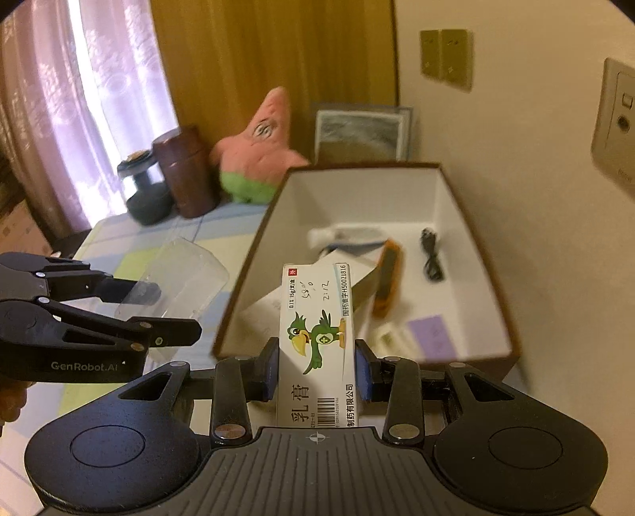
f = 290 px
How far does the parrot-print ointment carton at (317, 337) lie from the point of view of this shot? Looks like 132mm.
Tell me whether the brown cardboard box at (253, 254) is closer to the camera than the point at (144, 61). Yep
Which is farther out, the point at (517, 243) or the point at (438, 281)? The point at (438, 281).
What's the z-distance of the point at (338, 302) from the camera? Estimated at 142mm.
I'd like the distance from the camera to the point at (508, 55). Its depth is about 198mm.
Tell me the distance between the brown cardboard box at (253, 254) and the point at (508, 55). About 362mm.
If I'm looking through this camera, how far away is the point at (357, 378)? 120mm, roughly.
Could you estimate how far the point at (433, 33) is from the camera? It's roughly 321mm from the lens.
